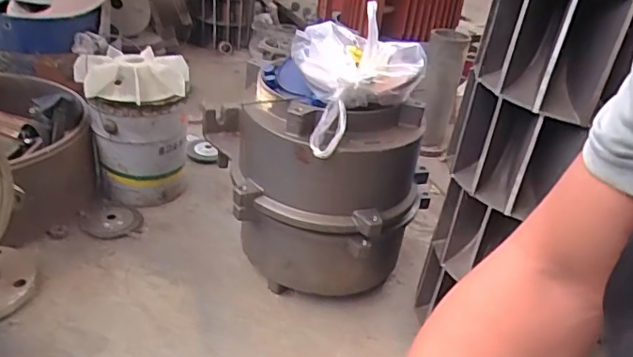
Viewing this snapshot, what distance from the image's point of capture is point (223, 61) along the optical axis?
1732 millimetres

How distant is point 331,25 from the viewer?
2.276 feet

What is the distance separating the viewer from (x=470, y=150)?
66.0cm

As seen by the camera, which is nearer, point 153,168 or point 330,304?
point 330,304

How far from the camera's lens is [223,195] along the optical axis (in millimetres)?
1012

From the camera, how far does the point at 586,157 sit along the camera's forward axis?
296mm

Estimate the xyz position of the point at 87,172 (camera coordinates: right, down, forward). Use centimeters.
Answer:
(-39.6, -1.1, 91.1)

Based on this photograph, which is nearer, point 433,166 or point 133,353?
point 133,353

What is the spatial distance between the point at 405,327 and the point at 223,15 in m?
1.334

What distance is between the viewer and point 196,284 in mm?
816

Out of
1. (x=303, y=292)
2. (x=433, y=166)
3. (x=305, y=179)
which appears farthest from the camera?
(x=433, y=166)

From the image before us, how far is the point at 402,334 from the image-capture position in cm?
78.8

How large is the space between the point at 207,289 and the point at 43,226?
0.302 m

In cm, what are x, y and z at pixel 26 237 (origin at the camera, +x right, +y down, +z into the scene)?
(-46.4, 9.4, 84.1)

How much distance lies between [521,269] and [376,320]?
0.460 metres

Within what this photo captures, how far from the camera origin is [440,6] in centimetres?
171.1

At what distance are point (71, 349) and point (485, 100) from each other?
61.0cm

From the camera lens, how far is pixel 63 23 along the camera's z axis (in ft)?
3.688

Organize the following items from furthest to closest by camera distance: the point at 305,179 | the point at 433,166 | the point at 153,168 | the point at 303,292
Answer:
the point at 433,166
the point at 153,168
the point at 303,292
the point at 305,179

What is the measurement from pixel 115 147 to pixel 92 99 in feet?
0.292

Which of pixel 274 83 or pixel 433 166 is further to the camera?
pixel 433 166

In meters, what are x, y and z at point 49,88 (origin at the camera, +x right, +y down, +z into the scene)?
(-0.532, -0.178, 1.046)

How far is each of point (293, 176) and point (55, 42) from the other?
73.8 centimetres
